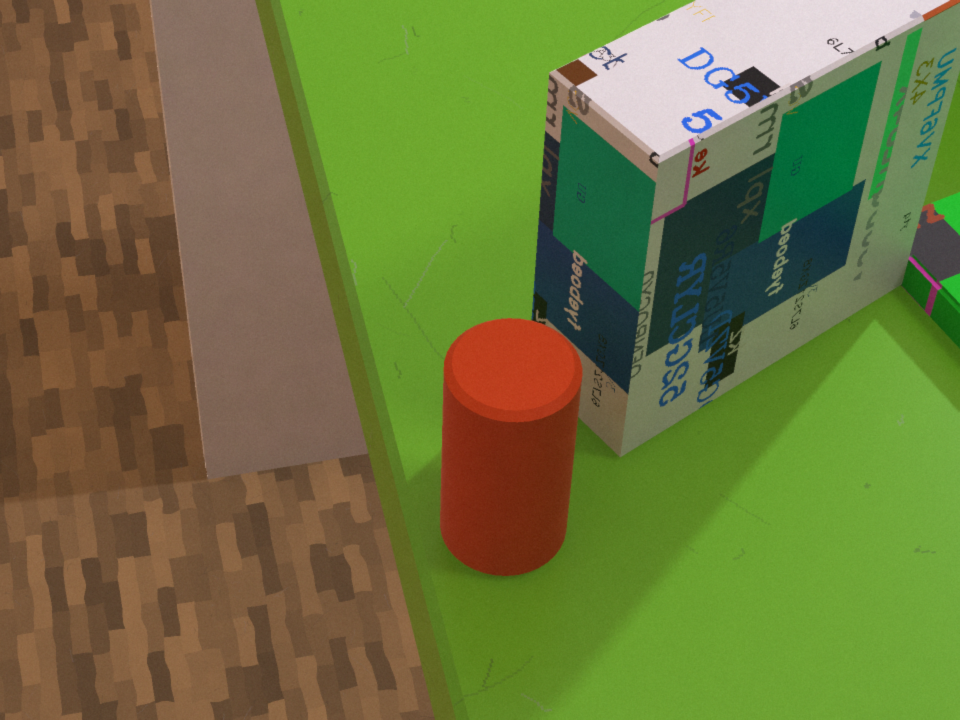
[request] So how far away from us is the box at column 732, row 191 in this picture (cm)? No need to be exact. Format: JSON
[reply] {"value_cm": 35}
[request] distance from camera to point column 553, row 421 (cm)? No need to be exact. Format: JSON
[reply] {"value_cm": 34}
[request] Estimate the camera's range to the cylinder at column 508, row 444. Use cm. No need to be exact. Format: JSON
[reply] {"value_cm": 34}
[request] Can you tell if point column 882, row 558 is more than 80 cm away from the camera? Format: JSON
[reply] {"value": false}
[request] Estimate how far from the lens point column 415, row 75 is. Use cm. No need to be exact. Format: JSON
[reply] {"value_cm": 47}
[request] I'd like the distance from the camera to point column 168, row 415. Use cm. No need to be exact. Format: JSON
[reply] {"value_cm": 130}
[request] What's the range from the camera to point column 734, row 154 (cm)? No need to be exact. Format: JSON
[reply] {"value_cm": 35}
